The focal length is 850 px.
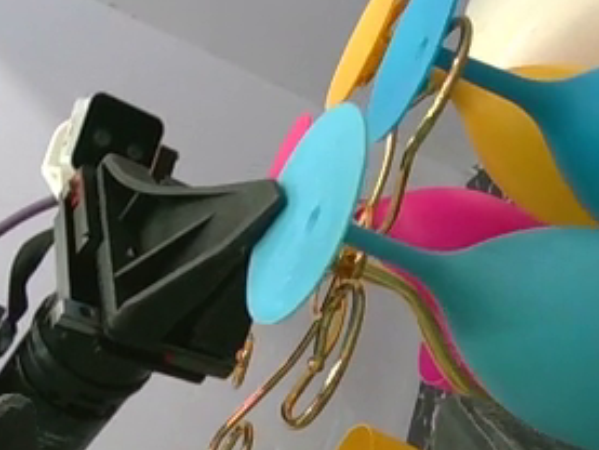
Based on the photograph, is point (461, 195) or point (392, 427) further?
point (392, 427)

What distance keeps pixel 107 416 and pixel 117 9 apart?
31.12 inches

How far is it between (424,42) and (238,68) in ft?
2.725

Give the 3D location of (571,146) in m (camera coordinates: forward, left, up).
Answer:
(0.322, -0.101, 0.029)

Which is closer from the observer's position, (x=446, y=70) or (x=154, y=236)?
(x=446, y=70)

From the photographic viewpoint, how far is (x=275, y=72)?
43.77 inches

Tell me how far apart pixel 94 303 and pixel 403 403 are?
746 millimetres

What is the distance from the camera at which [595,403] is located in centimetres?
27.7

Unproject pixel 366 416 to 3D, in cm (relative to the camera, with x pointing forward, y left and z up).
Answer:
(100.6, -8.0, -23.0)

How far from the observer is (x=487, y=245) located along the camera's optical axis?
0.295 metres

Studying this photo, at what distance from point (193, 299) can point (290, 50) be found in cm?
79.4

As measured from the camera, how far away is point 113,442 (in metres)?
0.896

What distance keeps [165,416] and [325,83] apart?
46.3 cm

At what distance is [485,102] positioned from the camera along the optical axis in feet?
1.390

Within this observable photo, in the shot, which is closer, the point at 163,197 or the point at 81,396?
the point at 163,197

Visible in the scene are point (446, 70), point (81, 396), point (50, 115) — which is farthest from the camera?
point (50, 115)

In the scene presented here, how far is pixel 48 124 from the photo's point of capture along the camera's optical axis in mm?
993

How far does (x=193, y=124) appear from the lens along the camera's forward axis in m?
1.061

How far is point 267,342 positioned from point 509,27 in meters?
0.557

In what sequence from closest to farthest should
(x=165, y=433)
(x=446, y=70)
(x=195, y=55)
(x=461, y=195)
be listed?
1. (x=446, y=70)
2. (x=461, y=195)
3. (x=165, y=433)
4. (x=195, y=55)

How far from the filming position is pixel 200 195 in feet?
1.078

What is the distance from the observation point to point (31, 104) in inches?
39.12

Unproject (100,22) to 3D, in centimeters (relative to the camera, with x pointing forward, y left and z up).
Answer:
(106.0, 24.3, 24.4)
